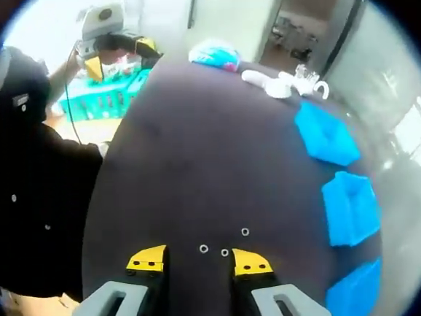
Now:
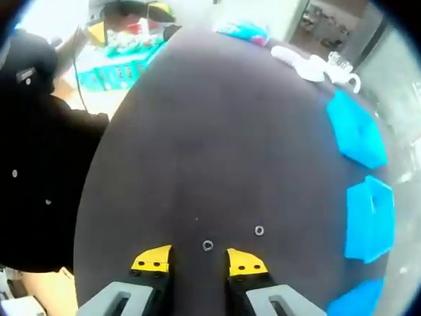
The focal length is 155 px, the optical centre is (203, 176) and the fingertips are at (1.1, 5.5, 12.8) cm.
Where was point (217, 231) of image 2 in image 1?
[208, 236]
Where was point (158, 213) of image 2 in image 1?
[156, 225]
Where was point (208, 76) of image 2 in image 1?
[188, 106]
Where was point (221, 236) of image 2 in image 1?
[213, 239]
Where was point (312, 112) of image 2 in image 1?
[283, 125]
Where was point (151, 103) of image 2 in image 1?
[141, 134]
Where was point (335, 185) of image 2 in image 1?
[310, 184]
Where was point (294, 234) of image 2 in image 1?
[278, 232]
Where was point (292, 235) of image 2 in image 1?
[276, 233]
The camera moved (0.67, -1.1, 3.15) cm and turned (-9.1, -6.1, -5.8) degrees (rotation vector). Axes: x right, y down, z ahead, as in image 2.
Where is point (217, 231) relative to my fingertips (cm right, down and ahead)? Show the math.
Match in image 1: (208, 236)
Lens distortion: small
With the camera's turn undone = (208, 236) rotated by (9.1, 6.1, 5.8) degrees = (219, 210)
Shift in y = 210 - 231 = -21 px
Pixels from centre = 210 - 176 = 34 px
Depth = (focal length * move down - pixels from centre * move ahead) / shift = (155 * (-1.1) - 34 * 3.15) / (-21) = (-170.5 - 107.1) / (-21) = -277.6 / (-21) = 13.2 cm
Right of the camera ≈ 1.3 cm
Down from the camera ≈ 4.9 cm
Offset = (right, down, depth) - fingertips = (1.3, 4.9, 13.2) - (1.1, 5.5, 12.8) = (0.2, -0.6, 0.4) cm
Between the fingers? yes
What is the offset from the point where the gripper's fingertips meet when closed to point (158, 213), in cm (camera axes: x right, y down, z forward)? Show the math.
Match in image 1: (156, 225)
Lens distortion: too large to triangulate
Depth ≈ 14.1 cm
Right of the camera ≈ -4.3 cm
Down from the camera ≈ 3.5 cm
Offset = (right, down, depth) - fingertips = (-4.3, 3.5, 14.1) - (1.1, 5.5, 12.8) = (-5.4, -2.0, 1.3) cm
Between the fingers? no
